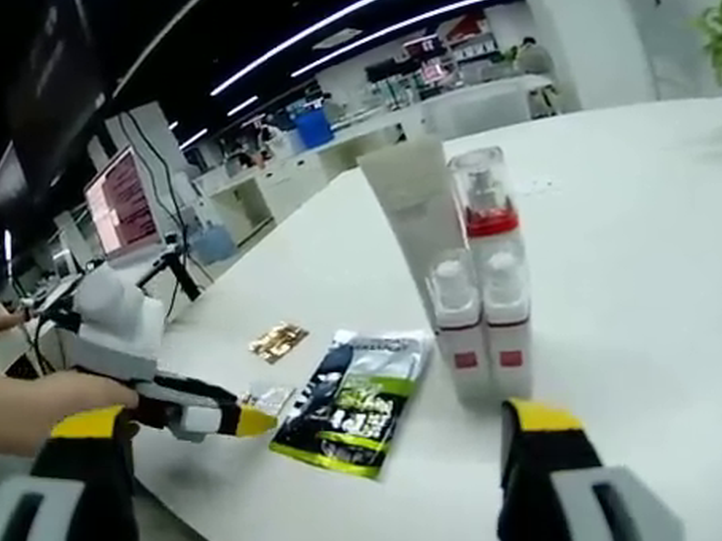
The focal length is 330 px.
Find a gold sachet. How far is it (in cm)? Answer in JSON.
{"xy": [277, 339], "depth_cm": 42.8}
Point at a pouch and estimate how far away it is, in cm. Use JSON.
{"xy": [358, 398], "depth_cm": 27.4}
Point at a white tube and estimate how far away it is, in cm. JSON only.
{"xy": [411, 223], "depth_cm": 22.5}
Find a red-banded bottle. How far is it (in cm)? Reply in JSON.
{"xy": [484, 199], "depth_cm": 19.1}
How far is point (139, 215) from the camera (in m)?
0.644
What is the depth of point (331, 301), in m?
0.456
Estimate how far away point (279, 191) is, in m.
3.118
